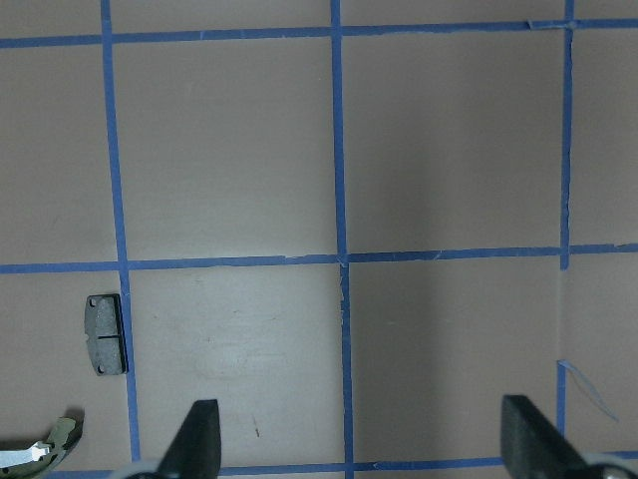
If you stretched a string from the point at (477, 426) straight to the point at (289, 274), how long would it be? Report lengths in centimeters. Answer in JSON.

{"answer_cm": 27.5}

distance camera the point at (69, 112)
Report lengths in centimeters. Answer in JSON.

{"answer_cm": 48.8}

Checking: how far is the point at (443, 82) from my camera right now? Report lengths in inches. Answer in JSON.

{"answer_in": 19.2}

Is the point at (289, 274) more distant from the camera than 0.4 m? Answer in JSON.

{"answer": true}

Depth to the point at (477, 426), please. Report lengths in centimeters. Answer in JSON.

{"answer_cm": 52.4}

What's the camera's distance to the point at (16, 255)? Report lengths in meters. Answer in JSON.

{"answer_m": 0.502}

